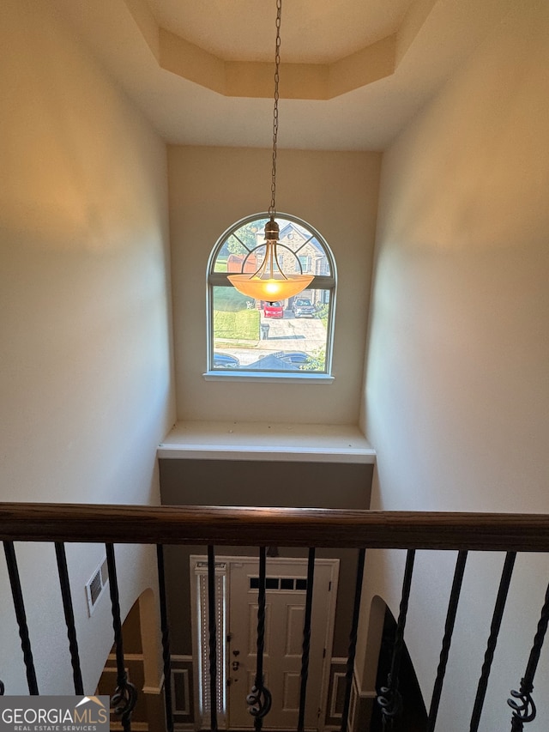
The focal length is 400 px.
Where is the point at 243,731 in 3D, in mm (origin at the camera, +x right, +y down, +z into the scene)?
(-321, 3750, 4137)

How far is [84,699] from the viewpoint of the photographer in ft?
3.04

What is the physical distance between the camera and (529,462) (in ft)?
4.90

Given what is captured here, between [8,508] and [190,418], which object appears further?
[190,418]

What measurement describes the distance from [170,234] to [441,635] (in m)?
3.61

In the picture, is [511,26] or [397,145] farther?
[397,145]

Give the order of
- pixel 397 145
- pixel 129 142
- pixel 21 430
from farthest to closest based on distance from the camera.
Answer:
pixel 397 145 > pixel 129 142 > pixel 21 430

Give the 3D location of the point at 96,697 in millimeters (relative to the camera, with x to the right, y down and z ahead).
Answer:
(-413, 769, 936)

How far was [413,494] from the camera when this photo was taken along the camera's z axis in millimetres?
2629

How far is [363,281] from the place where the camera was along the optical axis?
3.90 m

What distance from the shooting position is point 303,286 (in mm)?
2266

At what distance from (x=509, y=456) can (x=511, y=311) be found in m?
0.58

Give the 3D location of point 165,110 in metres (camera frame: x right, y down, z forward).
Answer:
(-0.77, -1.81, 2.85)

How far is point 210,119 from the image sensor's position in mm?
2998

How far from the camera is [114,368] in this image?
250cm

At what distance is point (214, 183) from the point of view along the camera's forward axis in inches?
144

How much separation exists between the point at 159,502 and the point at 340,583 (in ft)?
6.30

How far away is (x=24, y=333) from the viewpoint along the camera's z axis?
64.1 inches

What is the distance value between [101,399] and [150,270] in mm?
1282

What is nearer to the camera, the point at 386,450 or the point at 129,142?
the point at 129,142

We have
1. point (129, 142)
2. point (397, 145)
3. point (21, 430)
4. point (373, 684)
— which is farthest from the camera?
point (373, 684)

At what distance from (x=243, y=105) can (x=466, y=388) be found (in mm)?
2344

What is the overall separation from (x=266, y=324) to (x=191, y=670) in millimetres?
3581
